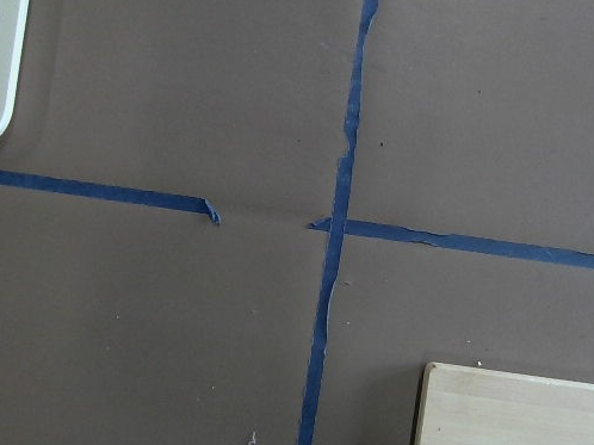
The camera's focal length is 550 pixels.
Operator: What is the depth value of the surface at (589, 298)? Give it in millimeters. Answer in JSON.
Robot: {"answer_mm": 359}
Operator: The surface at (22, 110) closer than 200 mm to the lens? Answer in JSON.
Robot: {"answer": false}
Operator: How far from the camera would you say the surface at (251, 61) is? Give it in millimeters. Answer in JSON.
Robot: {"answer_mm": 380}
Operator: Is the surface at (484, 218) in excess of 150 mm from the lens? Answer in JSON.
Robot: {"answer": true}
